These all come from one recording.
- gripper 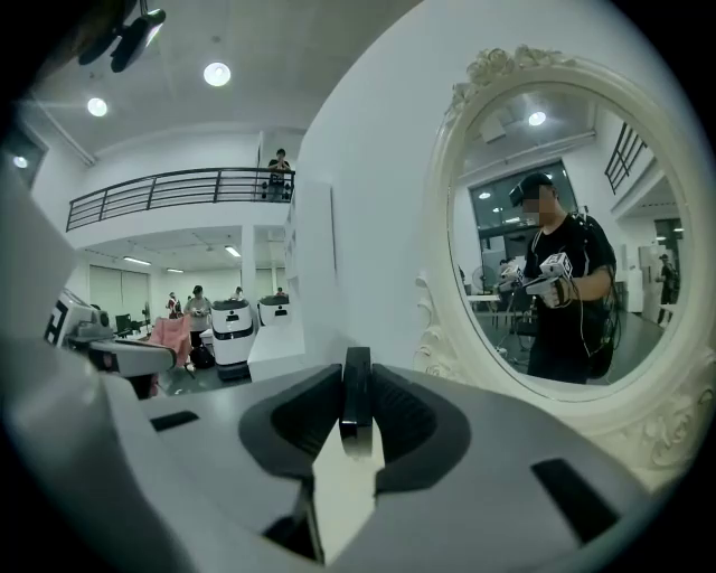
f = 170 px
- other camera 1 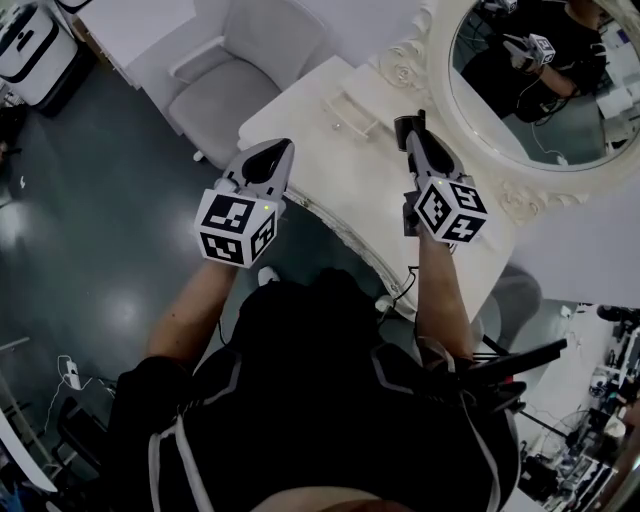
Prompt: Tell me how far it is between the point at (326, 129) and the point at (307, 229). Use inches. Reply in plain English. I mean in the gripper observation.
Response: A straight line from the point at (326, 129) to the point at (307, 229) would be 43.1 inches long.

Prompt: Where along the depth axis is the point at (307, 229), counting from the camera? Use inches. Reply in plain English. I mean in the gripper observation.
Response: In camera coordinates, the point at (307, 229) has a depth of 40.5 inches.

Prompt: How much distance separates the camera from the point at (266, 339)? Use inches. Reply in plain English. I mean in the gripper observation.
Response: The camera sees the point at (266, 339) at a depth of 50.6 inches.

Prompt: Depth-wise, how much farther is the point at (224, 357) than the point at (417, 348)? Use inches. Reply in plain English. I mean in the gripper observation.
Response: The difference in camera distance, the point at (224, 357) minus the point at (417, 348), is 54.2 inches.

